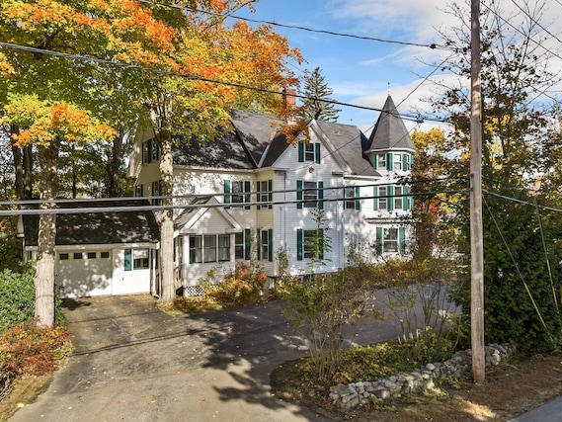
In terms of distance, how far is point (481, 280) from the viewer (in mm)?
9430

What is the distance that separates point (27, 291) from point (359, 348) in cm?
1074

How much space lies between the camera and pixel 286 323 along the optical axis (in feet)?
49.9

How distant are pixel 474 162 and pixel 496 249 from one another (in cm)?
343

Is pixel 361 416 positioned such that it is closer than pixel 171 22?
Yes

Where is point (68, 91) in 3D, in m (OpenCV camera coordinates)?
(-6.03, -3.39, 11.03)

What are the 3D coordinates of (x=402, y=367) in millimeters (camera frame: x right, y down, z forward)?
(3154, 4052, 10035)

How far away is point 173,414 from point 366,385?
4.25 metres

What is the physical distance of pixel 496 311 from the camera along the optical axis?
11.6 meters

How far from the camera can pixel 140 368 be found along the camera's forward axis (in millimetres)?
10791

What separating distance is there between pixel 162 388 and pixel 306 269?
1313cm

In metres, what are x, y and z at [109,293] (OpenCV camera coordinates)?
(-8.92, 4.25, 20.15)

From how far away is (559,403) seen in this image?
8.62 metres

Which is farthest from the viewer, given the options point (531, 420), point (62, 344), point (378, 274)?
point (378, 274)

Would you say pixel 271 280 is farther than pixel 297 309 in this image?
Yes

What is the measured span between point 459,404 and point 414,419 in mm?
1379

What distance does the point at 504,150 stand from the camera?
14470 mm

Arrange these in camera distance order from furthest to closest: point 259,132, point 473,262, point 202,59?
point 259,132, point 202,59, point 473,262

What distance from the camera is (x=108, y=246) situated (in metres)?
19.6

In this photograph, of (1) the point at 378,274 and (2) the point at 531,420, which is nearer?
(2) the point at 531,420

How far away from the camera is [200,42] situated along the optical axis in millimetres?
14637

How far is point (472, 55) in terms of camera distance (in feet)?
31.4

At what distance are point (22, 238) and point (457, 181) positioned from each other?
20.8 metres
